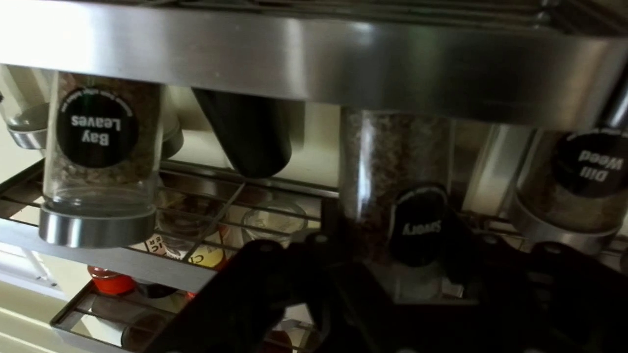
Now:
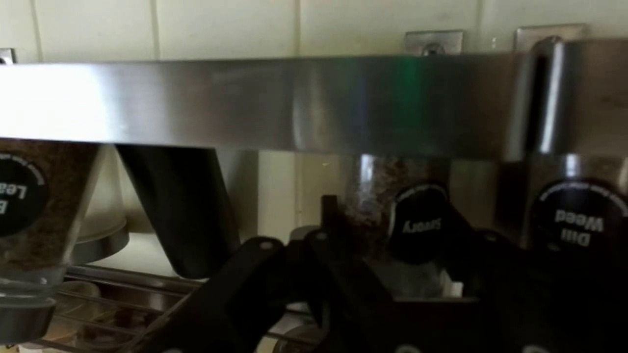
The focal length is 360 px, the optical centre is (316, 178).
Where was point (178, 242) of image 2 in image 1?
[241, 150]
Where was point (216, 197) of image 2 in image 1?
[273, 110]
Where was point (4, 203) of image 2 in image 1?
[105, 136]
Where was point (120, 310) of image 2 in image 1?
[186, 198]
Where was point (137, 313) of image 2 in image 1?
[200, 200]
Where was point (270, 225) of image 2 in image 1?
[316, 128]
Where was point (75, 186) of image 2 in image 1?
[154, 111]
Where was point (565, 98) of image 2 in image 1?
out of view
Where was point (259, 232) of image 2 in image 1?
[305, 134]
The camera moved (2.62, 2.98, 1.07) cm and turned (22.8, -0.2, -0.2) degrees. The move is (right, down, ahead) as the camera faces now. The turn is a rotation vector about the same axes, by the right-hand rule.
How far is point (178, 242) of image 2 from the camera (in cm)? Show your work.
Match in image 1: (241, 150)
Lens distortion: small
With the camera's turn undone = (241, 150) rotated by (-22.8, 0.2, 0.2) degrees = (238, 297)
Shift in x = 238 - 178 = 60 px
Pixels from centre = 238 - 316 = -78 px
Depth = (focal length * move right - pixels from centre * move ahead) / shift = (360 * 2.62 - (-78) * 1.07) / 60 = (943.2 - (-83.46)) / 60 = 1026.66 / 60 = 17.1 cm
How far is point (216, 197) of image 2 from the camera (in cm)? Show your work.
Match in image 1: (273, 110)
Lens distortion: small
With the camera's turn undone = (273, 110) rotated by (-22.8, 0.2, 0.2) degrees = (274, 255)
Shift in x = 274 - 216 = 58 px
Pixels from centre = 274 - 316 = -42 px
Depth = (focal length * move right - pixels from centre * move ahead) / shift = (360 * 2.62 - (-42) * 1.07) / 58 = (943.2 - (-44.94)) / 58 = 988.14 / 58 = 17.0 cm
